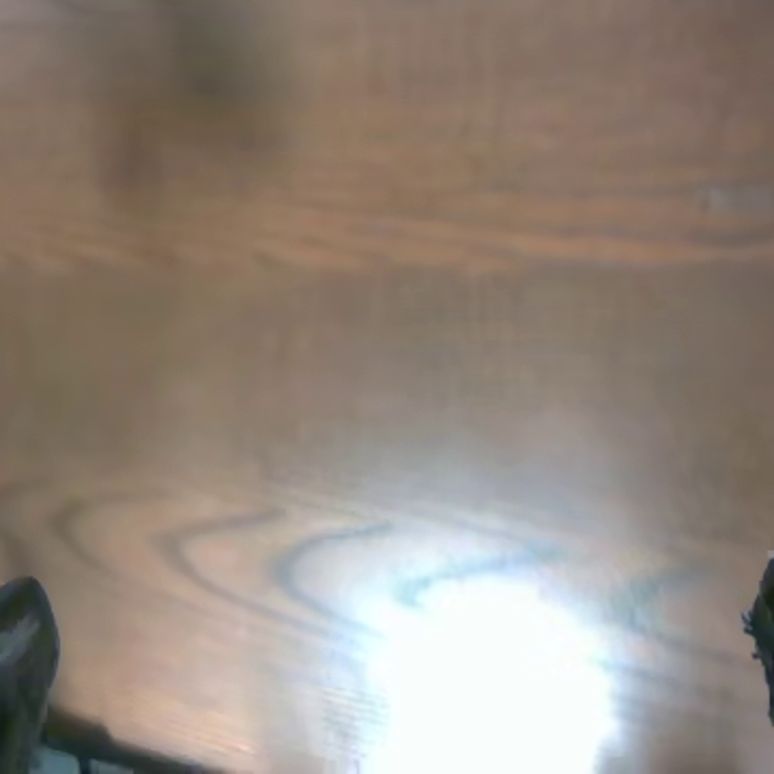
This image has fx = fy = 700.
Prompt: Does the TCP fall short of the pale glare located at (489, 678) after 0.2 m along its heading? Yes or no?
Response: yes

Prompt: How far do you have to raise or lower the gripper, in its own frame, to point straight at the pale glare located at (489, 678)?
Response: down: 0.295 m

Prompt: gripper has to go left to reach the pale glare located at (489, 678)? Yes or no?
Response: no

